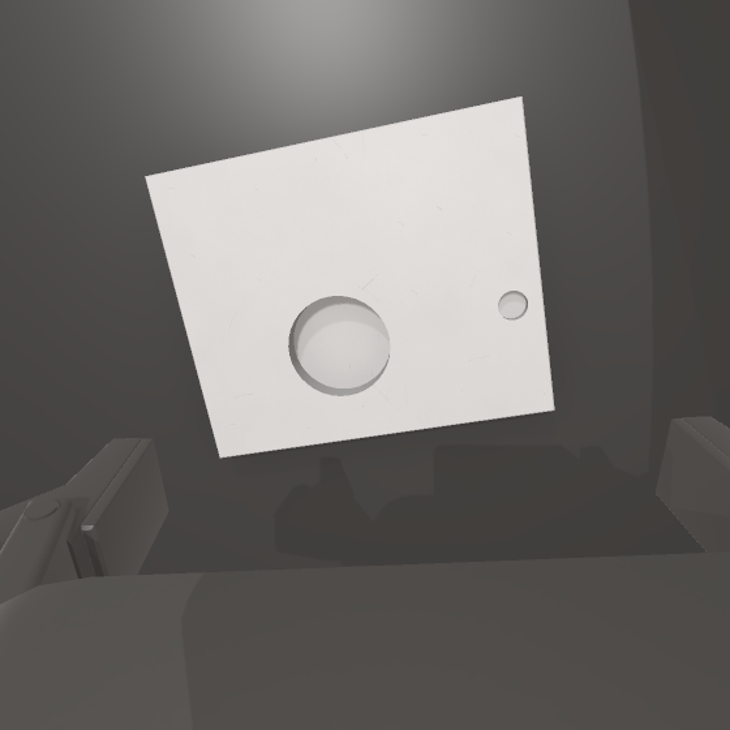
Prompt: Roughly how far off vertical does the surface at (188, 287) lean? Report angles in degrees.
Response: 90 degrees

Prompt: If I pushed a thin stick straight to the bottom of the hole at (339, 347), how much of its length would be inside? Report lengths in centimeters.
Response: 1 cm

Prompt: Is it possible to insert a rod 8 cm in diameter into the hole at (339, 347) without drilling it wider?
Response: nope

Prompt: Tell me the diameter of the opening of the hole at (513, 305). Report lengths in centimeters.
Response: 1 cm

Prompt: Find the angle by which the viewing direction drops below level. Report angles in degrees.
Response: 75 degrees

